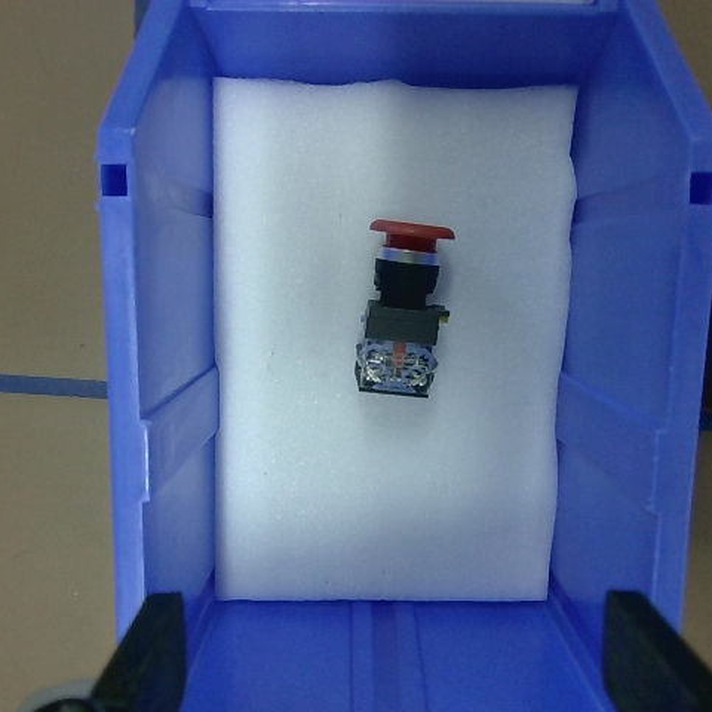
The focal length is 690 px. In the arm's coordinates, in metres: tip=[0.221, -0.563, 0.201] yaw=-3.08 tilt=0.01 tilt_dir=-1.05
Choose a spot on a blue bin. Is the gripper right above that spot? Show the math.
Blue bin: pixel (647, 140)
Spot straight below the gripper: (375, 434)
Error right in the picture ≈ 0.099 m
Error up in the picture ≈ 0.124 m
Picture right, in the arm's axes = (cos(yaw), sin(yaw)) = (cos(-3.08), sin(-3.08)) = (-0.998, -0.062)
Picture up, in the arm's axes = (-sin(yaw), cos(yaw)) = (0.062, -0.998)
Move = error right · picture right + error up · picture up = 0.099 · (-0.998, -0.062) + 0.124 · (0.062, -0.998) = (-0.091, -0.130) m
Target = tip + move = (0.221, -0.563) + (-0.091, -0.130) = (0.130, -0.693) m
Distance to move = √((-0.091)² + (-0.130)²) = 0.159 m
Lined up (within 0.02 m)? 0.159 ≥ 0.02, so no
